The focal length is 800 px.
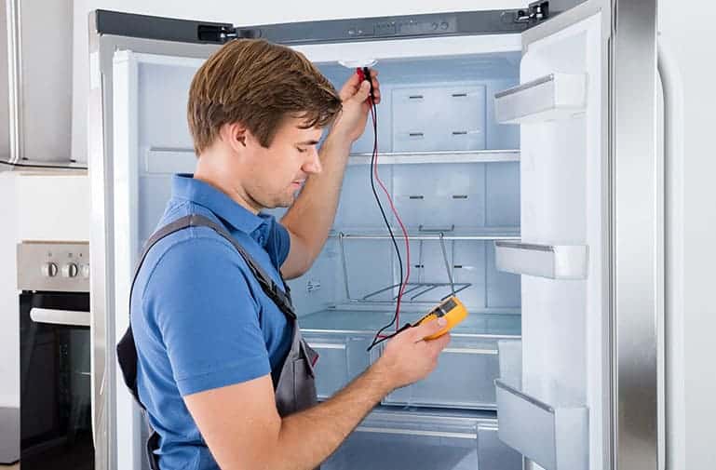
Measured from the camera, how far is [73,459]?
2.46 metres

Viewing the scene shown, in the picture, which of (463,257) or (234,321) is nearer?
(234,321)

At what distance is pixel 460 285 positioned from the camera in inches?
86.3

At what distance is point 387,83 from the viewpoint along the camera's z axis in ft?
6.91

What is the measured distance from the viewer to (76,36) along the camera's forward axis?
2.67 metres

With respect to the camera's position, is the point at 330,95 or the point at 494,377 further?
the point at 494,377

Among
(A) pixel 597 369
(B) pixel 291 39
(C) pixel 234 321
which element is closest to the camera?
(C) pixel 234 321

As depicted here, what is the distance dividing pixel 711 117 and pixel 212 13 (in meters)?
1.45

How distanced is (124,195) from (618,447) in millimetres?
1037

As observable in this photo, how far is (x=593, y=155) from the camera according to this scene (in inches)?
51.8

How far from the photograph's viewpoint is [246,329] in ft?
3.60

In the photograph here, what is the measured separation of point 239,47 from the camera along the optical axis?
119cm

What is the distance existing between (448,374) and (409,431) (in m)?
0.25

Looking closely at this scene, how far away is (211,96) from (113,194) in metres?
0.55

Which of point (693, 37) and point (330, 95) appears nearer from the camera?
point (330, 95)

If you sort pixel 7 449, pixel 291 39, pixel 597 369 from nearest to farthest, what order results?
1. pixel 597 369
2. pixel 291 39
3. pixel 7 449

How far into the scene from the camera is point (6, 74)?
6.09ft

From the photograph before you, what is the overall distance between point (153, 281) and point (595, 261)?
0.70m

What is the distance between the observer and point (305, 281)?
7.07 ft

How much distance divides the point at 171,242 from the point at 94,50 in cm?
69

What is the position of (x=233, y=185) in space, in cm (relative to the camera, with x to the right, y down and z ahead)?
(-19, -8, 124)

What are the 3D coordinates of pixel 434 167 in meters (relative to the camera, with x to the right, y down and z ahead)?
(0.21, -0.18, 2.18)

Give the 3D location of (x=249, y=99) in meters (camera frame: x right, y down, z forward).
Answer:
(-0.15, -0.19, 1.15)
